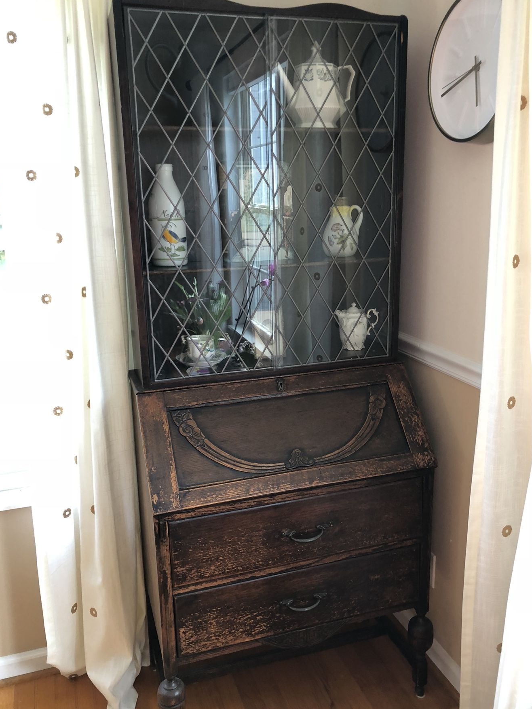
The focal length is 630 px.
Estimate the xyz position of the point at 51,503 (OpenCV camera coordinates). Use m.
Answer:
(-0.58, 0.40, 1.72)

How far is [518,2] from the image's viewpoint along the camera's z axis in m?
1.11

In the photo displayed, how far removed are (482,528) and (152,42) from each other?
1.31 meters

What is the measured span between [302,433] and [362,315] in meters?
0.39

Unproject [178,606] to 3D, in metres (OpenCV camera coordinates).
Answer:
(-0.21, 0.60, 1.52)

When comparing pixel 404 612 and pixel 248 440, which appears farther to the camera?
pixel 404 612

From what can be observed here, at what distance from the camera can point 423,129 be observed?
1724 millimetres

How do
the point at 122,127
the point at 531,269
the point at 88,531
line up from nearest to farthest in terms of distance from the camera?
the point at 531,269 → the point at 122,127 → the point at 88,531

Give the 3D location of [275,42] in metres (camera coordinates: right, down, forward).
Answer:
(0.02, -0.76, 1.53)

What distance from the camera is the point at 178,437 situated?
155 centimetres

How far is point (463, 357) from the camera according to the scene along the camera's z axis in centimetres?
165

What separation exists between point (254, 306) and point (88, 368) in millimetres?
474

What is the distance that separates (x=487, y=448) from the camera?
1.32 m

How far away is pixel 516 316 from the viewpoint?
124 centimetres

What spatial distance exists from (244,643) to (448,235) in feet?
3.87

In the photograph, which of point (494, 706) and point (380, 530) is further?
point (380, 530)

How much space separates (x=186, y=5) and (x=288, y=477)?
113 cm

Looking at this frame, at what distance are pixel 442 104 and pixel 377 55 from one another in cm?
22

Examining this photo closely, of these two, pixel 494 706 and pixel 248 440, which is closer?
pixel 494 706

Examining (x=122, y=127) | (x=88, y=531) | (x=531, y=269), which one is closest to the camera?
(x=531, y=269)

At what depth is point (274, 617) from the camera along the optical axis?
1611 mm

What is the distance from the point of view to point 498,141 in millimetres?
1187

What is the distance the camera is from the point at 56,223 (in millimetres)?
1581
